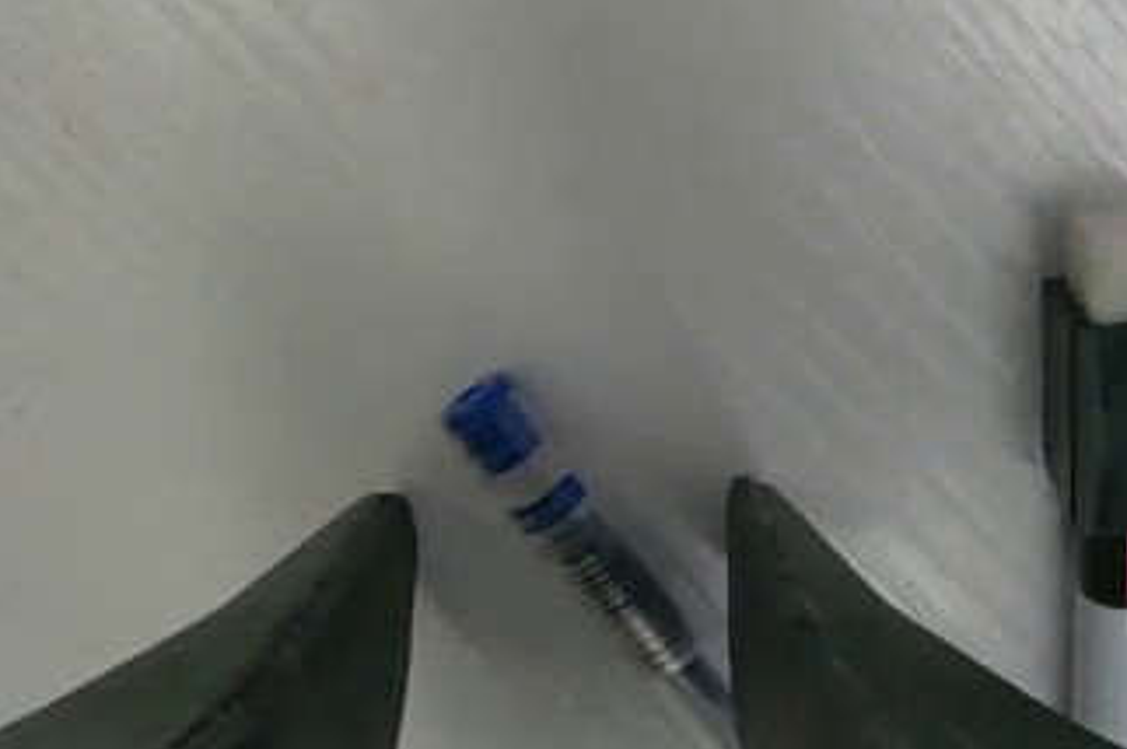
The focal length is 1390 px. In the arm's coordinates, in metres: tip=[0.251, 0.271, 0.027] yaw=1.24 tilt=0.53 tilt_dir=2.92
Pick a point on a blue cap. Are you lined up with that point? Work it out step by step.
Blue cap: pixel (488, 418)
Where the gripper would land: (568, 511)
Gap right in the image ≈ -0.008 m
Gap up in the image ≈ 0.011 m
Image right, in the arm's axes = (cos(yaw), sin(yaw)) = (cos(1.24), sin(1.24)) = (0.325, 0.946)
Image up, in the arm's axes = (-sin(yaw), cos(yaw)) = (-0.946, 0.325)
Move = gap right × image right + gap up × image up = -0.008 × (0.325, 0.946) + 0.011 × (-0.946, 0.325) = (-0.013, -0.004) m
Target = tip + move = (0.251, 0.271) + (-0.013, -0.004) = (0.238, 0.267) m
Length of the move = √((-0.013)² + (-0.004)²) = 0.014 m
Lined up (within 0.02 m)? 0.014 < 0.02, so yes
